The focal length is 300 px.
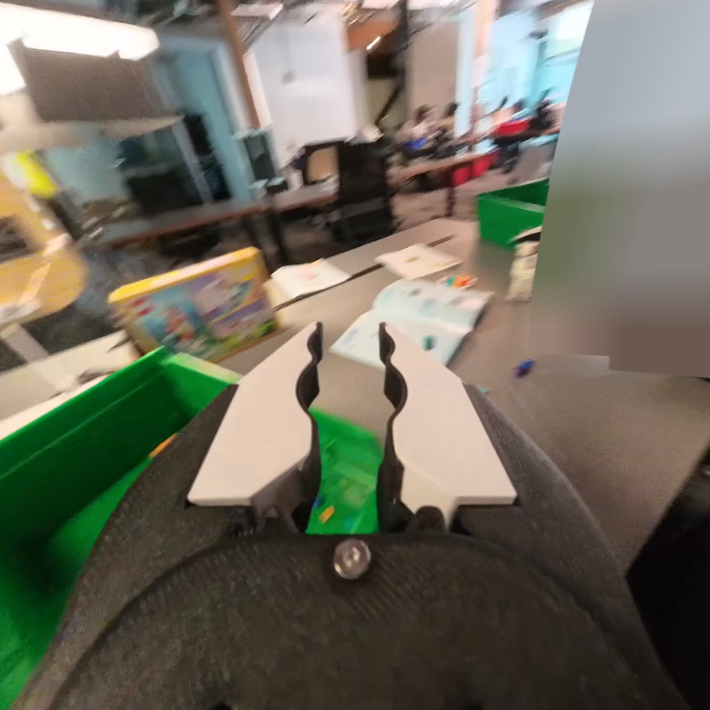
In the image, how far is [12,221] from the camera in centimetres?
32.2

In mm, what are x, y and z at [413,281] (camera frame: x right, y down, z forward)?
(114, -142, 580)

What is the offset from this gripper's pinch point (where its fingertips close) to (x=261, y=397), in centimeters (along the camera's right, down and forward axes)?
(-2.8, 2.8, -6.3)

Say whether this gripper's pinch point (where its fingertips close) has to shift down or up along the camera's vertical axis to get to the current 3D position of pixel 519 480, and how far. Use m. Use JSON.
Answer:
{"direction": "down", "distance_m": 0.043}

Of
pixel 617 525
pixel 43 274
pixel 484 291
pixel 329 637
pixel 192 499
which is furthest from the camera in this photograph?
pixel 484 291

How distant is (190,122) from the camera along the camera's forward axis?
4.925 m

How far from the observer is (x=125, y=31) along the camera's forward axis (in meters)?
0.380

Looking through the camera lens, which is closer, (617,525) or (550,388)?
(617,525)

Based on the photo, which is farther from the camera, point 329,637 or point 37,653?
point 37,653

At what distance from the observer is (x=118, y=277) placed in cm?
195.7

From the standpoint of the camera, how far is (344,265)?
2.483 ft

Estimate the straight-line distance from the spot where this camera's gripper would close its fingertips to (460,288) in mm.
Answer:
474

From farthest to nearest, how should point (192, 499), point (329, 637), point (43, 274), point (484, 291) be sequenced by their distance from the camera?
point (484, 291) → point (43, 274) → point (192, 499) → point (329, 637)

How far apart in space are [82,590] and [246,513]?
0.087 ft

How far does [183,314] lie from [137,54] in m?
0.351

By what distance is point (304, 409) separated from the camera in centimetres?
8.5

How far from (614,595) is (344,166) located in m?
2.369

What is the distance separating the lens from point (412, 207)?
4.502m

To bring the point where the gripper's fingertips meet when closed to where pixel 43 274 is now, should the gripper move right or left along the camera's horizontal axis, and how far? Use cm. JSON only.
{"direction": "left", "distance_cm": 35.5}

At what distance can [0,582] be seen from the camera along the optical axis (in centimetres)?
22.4

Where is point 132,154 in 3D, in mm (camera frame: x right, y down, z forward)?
(-3530, -3195, 4736)

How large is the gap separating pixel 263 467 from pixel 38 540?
0.366 metres

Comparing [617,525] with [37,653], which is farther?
[617,525]

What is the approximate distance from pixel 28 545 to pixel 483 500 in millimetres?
405

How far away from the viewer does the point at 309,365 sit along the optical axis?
0.336ft

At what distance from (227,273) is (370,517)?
0.378m

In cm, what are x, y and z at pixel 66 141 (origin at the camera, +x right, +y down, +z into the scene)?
(-41.3, -30.6, 42.7)
